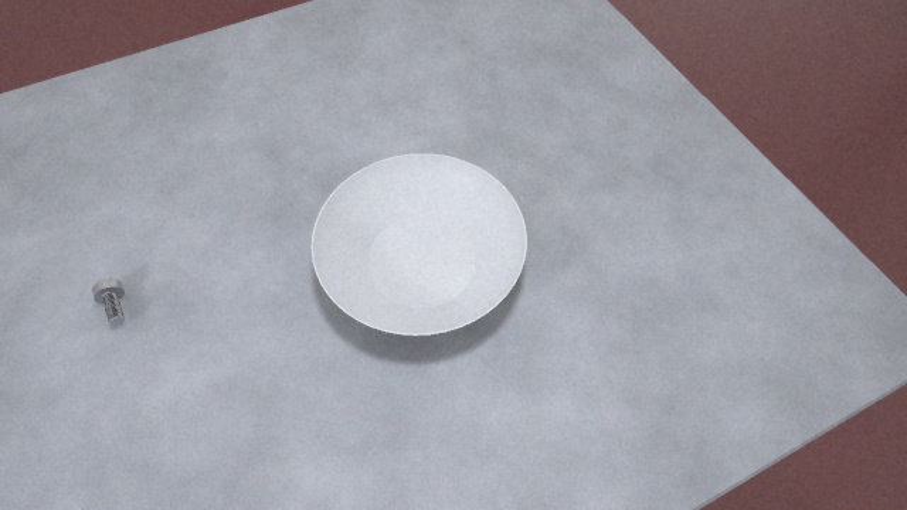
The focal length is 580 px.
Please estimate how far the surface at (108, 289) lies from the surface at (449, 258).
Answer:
24 centimetres
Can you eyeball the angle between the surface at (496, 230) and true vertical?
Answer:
48 degrees
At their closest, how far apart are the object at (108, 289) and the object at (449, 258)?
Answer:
14 centimetres
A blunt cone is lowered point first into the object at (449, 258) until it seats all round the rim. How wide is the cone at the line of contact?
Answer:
15 centimetres
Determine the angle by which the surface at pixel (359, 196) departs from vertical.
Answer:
44 degrees
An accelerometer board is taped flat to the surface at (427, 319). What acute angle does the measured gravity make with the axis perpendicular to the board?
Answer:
40 degrees
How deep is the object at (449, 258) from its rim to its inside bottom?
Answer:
3 centimetres
